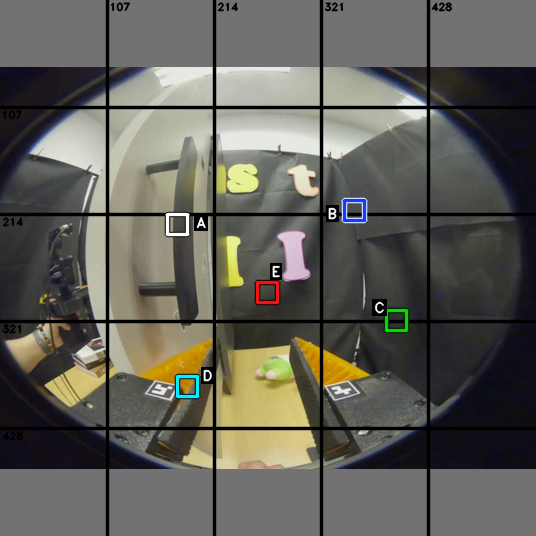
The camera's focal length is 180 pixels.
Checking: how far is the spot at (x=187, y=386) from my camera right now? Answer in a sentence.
Looking through the camera, the spot at (x=187, y=386) is about 69 millimeters away.

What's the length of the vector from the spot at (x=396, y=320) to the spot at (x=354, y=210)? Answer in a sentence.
Taking depth into account, the spot at (x=396, y=320) and the spot at (x=354, y=210) are 812 millimeters apart.

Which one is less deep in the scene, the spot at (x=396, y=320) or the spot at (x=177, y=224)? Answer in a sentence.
The spot at (x=396, y=320) and the spot at (x=177, y=224) differ in depth, and the closer of them is the spot at (x=177, y=224).

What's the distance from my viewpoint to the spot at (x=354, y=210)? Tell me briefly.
The depth at the spot at (x=354, y=210) is 1031 millimeters.

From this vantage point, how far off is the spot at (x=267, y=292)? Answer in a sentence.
Seen from the camera, the spot at (x=267, y=292) lies at a depth of 975 millimeters.

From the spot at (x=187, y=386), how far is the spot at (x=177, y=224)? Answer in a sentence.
The spot at (x=177, y=224) lies at a distance from the spot at (x=187, y=386) of about 109 millimeters.

